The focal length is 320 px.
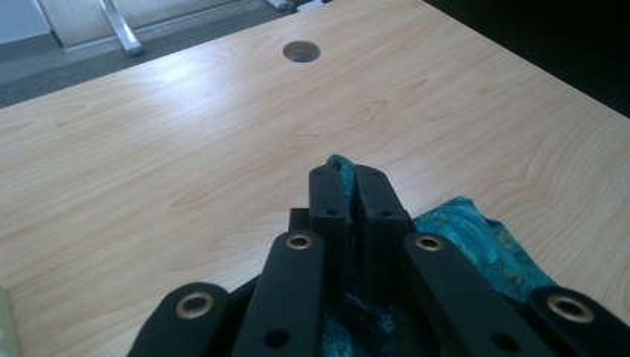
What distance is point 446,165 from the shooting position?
0.320 meters

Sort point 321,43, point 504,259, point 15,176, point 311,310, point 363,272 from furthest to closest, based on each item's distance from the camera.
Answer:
1. point 321,43
2. point 15,176
3. point 504,259
4. point 363,272
5. point 311,310

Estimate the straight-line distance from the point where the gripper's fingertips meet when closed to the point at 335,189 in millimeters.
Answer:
21

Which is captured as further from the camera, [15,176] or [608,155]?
[608,155]

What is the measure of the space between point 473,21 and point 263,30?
34.2 cm

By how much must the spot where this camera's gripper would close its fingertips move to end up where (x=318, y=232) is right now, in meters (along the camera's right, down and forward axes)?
(-0.009, 0.007, -0.031)

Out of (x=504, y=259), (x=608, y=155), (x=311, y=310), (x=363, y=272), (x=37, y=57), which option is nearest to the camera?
(x=311, y=310)

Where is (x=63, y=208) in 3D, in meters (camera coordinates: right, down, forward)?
(-0.214, 0.027, 0.273)

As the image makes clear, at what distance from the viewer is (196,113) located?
347 mm

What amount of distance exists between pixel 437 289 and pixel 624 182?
15.39 inches

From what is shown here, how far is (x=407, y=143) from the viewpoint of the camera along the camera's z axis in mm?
336

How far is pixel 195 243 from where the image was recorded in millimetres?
261

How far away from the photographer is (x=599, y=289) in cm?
25.4

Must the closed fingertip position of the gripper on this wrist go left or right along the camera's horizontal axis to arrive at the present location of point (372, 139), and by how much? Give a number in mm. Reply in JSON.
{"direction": "right", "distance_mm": 51}

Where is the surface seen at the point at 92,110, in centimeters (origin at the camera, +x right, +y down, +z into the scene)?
(-23.6, -7.2, 34.2)

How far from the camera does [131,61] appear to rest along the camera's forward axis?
1379 mm

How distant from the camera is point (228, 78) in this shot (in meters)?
0.383

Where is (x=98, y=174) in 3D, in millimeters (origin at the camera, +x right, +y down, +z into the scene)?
(-198, -3, 295)

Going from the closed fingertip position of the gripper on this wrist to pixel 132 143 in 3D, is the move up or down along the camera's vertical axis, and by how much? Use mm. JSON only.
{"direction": "up", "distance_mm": 41}

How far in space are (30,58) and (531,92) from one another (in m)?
1.800

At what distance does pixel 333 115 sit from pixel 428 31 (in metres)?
0.233

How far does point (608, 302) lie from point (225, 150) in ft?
1.138

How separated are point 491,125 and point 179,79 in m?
0.362

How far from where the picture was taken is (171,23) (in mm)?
1572

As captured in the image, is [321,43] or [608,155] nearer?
[608,155]

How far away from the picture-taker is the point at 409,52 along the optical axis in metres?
0.432

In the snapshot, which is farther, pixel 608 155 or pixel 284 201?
pixel 608 155
